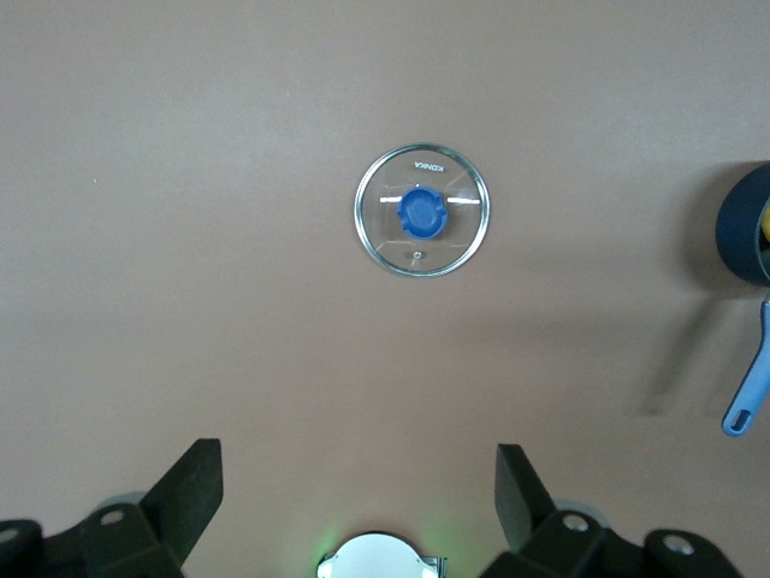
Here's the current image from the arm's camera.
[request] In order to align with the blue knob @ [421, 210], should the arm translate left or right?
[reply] Should be right.
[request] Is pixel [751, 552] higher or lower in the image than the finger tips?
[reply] Pixel [751, 552] is lower in the image.
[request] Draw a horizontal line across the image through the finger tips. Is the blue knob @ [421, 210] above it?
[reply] Yes.
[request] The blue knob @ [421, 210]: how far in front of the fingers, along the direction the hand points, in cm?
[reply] Estimated 40.0 cm.
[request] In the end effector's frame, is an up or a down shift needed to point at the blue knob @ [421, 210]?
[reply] Go up.
